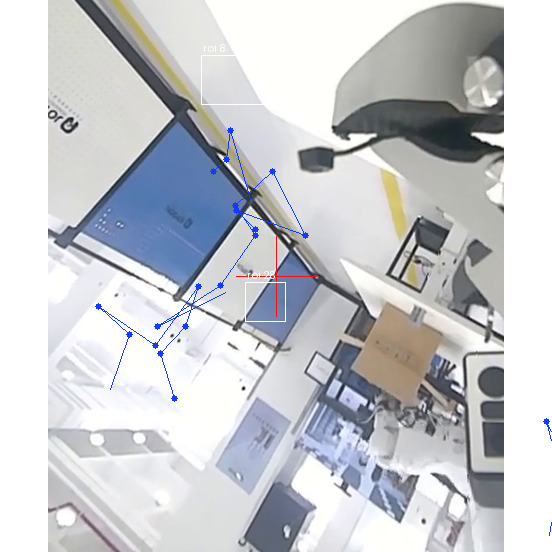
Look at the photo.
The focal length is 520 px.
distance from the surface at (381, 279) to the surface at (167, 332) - 4.56 m
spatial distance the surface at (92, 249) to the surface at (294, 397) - 2.66 m
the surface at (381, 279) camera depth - 1.47 m
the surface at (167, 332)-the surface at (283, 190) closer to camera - the surface at (283, 190)
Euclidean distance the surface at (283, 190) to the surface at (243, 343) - 2.51 m
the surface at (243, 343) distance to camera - 5.62 m
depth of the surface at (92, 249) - 3.37 m
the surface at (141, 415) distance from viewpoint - 5.91 m
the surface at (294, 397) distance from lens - 5.28 m
